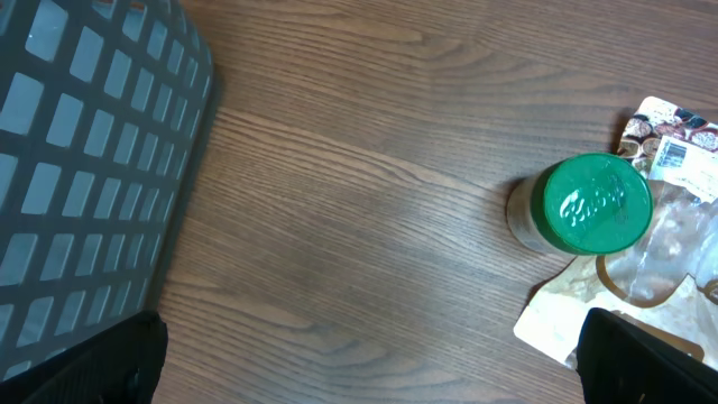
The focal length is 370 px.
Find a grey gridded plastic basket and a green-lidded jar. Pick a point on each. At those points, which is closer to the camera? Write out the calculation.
Grey gridded plastic basket: at (108, 85), depth ≈ 20.1 cm
Green-lidded jar: at (579, 209), depth ≈ 22.7 cm
Depths: 20.1 < 22.7
Closer to the camera: grey gridded plastic basket
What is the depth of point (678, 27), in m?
0.317
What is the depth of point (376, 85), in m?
0.340
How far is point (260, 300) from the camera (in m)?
0.328
